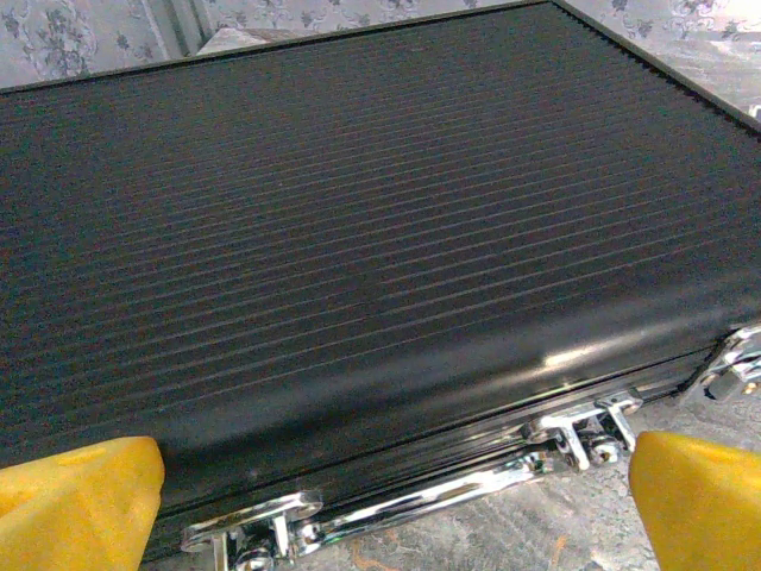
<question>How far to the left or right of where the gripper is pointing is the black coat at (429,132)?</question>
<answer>No black coat in view, so I can't say.</answer>
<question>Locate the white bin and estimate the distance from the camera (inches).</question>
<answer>I don't see a white bin.</answer>
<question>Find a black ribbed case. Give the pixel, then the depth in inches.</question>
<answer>(357,214), 5.4 in</answer>
